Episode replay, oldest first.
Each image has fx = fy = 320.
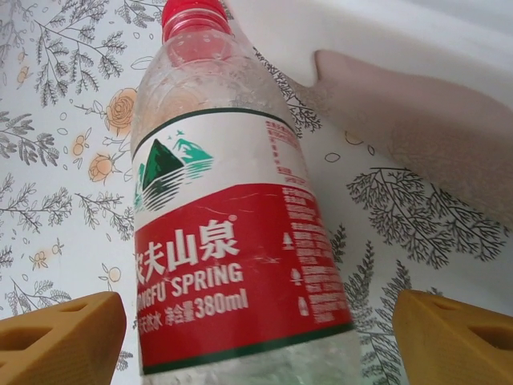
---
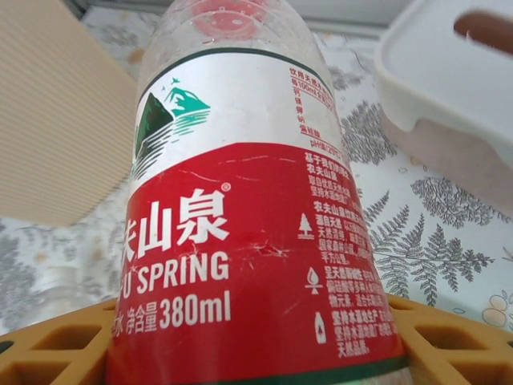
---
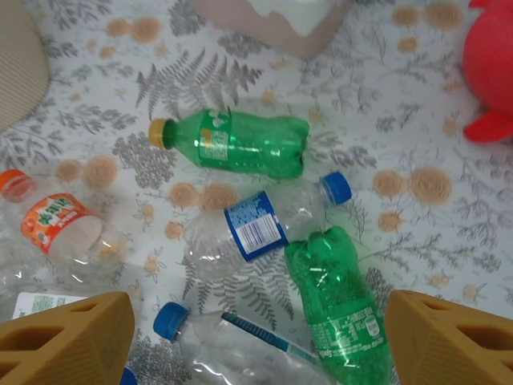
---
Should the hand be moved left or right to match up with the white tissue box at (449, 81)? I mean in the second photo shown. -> right
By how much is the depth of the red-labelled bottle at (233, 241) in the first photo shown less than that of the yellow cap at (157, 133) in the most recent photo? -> 245 millimeters
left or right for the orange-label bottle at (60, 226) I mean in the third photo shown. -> left
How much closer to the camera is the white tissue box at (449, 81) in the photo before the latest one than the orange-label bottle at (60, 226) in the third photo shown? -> 112 millimeters
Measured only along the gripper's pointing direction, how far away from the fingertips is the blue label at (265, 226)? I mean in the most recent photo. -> about 159 millimeters
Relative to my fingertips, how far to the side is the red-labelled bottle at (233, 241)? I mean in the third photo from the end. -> left: 6 millimeters
